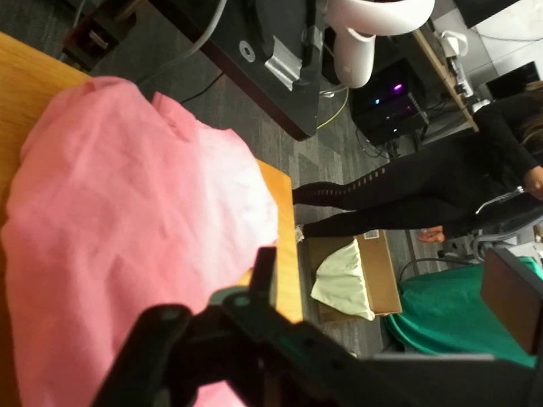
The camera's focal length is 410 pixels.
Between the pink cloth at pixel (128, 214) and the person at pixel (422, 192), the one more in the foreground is the pink cloth.
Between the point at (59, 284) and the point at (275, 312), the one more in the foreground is the point at (275, 312).
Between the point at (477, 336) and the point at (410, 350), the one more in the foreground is the point at (477, 336).
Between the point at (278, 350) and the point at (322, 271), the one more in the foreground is the point at (278, 350).
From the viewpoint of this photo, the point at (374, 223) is one hundred fifty-six centimetres away.
